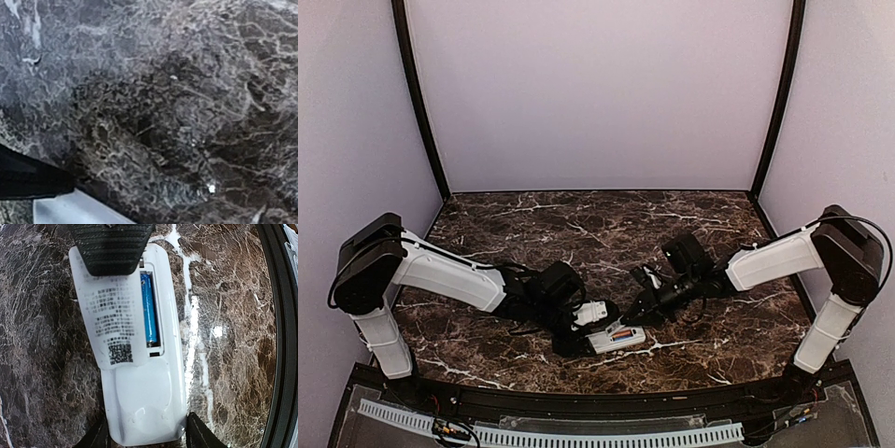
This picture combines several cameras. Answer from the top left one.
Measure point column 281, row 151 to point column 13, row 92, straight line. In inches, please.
5.7in
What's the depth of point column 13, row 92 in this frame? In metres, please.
0.194m
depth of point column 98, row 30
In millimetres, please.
141mm
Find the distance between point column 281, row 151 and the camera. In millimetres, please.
97mm
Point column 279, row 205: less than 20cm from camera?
yes
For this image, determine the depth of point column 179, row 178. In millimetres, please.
123mm
